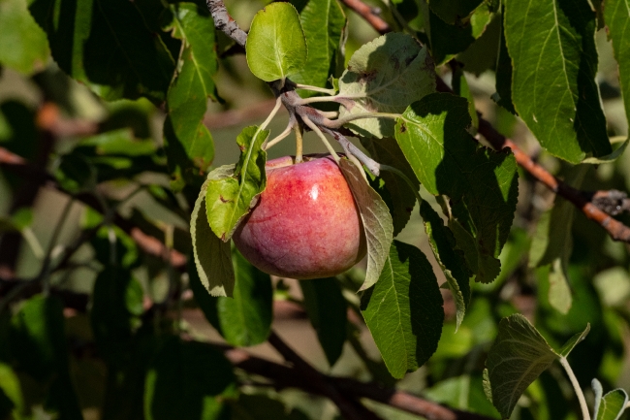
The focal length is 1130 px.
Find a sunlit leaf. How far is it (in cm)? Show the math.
Position in the image: (211, 244)
Endpoints: (208, 174), (215, 295)
Apparent size = √((215 − 208)² + (295 − 174)²) = 121 px
Actual size ≈ 6.3 cm
Depth = focal length × actual size ÷ apparent size = 1130 × 6.3 ÷ 121 = 58.8 cm
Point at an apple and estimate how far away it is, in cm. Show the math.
Position in the image: (302, 221)
Endpoints: (276, 274), (333, 159)
Apparent size = √((333 − 276)² + (274 − 159)²) = 128 px
Actual size ≈ 6.5 cm
Depth = focal length × actual size ÷ apparent size = 1130 × 6.5 ÷ 128 = 57.4 cm
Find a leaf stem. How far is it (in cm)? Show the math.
Position in the image: (362, 116)
Endpoints: (332, 120), (400, 114)
Apparent size = √((400 − 332)² + (120 − 114)²) = 68 px
Actual size ≈ 3.5 cm
Depth = focal length × actual size ÷ apparent size = 1130 × 3.5 ÷ 68 = 58.2 cm
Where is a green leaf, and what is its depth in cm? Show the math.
Position in the image: (461, 175)
Endpoints: (423, 99), (498, 272)
Apparent size = √((498 − 423)² + (272 − 99)²) = 189 px
Actual size ≈ 9.5 cm
Depth = focal length × actual size ÷ apparent size = 1130 × 9.5 ÷ 189 = 56.8 cm
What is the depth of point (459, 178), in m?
0.570
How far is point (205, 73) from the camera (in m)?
0.656
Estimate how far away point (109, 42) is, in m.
0.679
